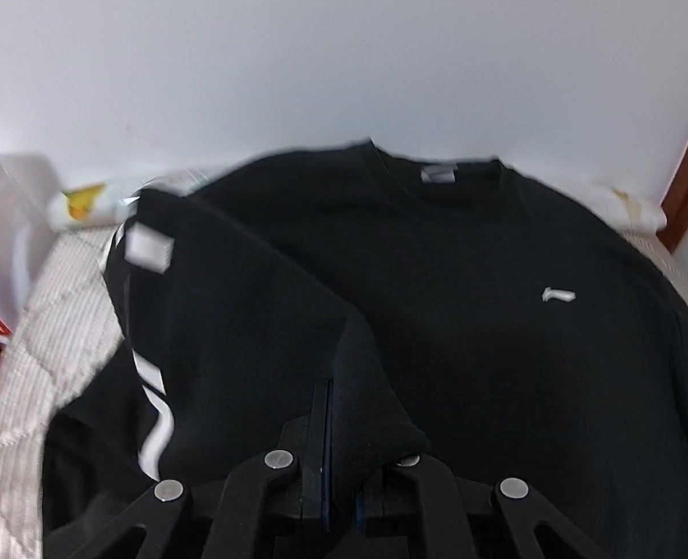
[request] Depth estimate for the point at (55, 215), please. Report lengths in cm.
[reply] 32.2 centimeters.
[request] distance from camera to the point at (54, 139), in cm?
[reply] 31.0 centimeters, roughly.
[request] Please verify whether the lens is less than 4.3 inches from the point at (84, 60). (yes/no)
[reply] No.
